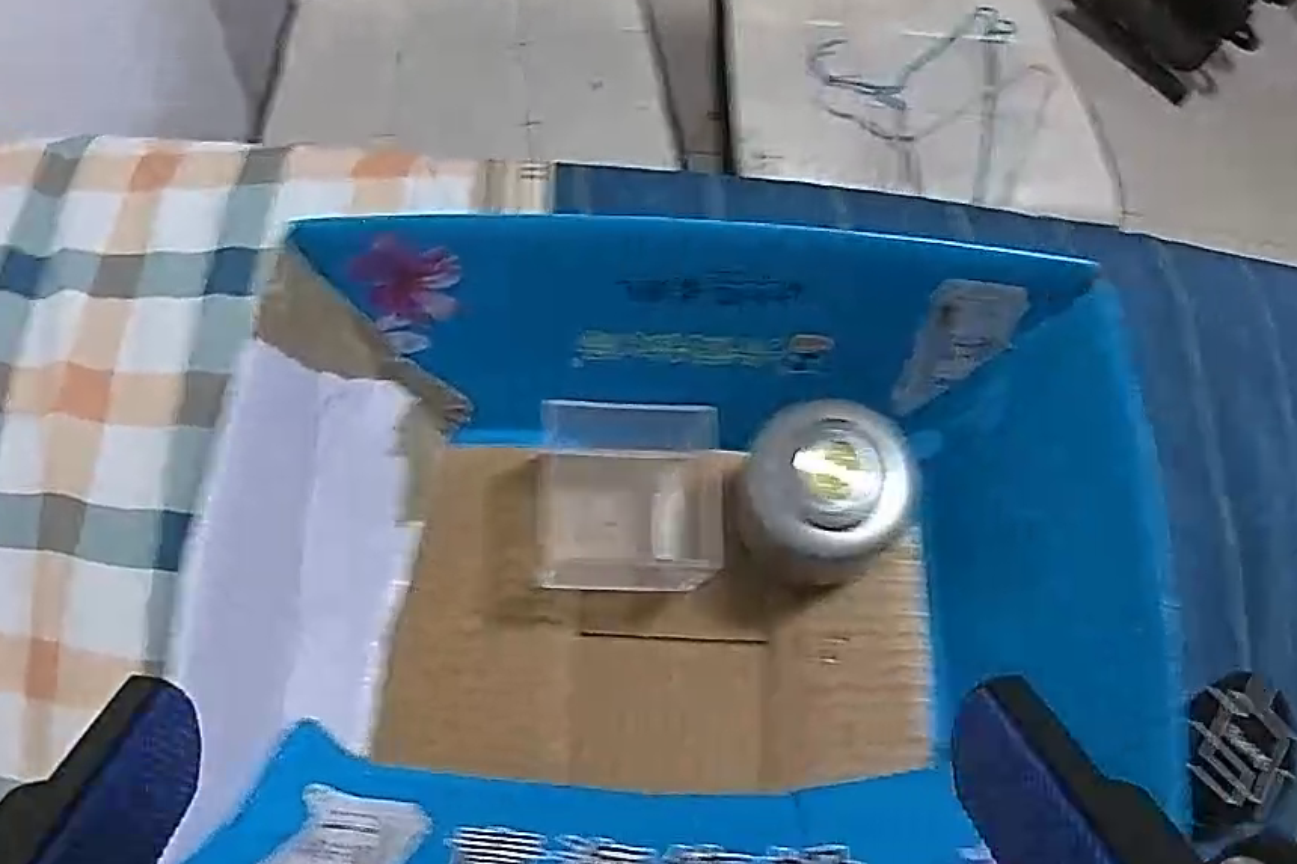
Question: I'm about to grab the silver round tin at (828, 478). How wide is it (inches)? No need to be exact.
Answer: 3 in

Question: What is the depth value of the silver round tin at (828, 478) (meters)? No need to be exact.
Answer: 0.35 m

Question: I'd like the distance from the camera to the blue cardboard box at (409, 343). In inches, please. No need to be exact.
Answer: 15 in

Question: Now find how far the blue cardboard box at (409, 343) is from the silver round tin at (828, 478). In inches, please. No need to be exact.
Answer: 7 in

